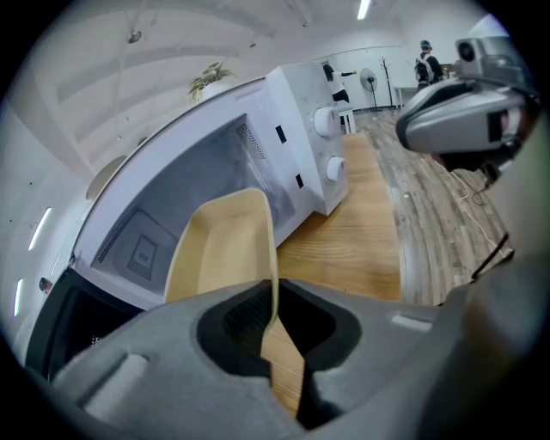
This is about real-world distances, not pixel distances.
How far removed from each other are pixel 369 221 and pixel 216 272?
10.34 inches

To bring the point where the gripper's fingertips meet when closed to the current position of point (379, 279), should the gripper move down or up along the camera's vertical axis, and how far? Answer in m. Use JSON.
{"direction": "down", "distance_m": 0.035}

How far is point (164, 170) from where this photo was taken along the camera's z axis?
11.1 centimetres

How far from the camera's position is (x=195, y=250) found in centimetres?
15.6

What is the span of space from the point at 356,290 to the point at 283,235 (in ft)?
0.492

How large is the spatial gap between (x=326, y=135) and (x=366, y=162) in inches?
10.41

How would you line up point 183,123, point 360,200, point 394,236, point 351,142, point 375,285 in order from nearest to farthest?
point 183,123 < point 375,285 < point 394,236 < point 360,200 < point 351,142

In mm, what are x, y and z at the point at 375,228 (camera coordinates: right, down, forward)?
(178, 19, 196)

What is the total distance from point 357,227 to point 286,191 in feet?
0.480

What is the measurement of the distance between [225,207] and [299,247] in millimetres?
152

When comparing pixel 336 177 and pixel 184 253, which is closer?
pixel 184 253

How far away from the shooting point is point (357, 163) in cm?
33.2

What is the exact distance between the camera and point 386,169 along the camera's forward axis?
1269mm

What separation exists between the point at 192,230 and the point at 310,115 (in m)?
0.217

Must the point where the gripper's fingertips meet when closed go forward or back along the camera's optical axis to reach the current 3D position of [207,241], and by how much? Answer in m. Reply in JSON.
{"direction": "forward", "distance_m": 0.066}

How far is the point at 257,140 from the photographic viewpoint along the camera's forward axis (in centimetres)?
15.5

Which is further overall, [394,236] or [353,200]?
[353,200]

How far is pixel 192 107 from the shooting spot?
0.093 metres

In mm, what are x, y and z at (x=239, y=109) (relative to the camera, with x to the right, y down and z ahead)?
(-39, -122, 120)

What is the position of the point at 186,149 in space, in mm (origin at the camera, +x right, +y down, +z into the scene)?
(-91, -70, 110)

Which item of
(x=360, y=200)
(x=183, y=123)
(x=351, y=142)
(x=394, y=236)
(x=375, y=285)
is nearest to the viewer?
(x=183, y=123)

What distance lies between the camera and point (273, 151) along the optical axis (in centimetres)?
16.6

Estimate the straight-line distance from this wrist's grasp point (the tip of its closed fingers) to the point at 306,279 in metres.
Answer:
0.110

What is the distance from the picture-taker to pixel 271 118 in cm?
14.3

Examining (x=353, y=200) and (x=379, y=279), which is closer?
(x=379, y=279)

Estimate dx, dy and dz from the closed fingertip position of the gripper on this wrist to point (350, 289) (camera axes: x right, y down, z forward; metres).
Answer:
(0.101, 0.050, 0.048)

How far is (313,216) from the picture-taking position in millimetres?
275
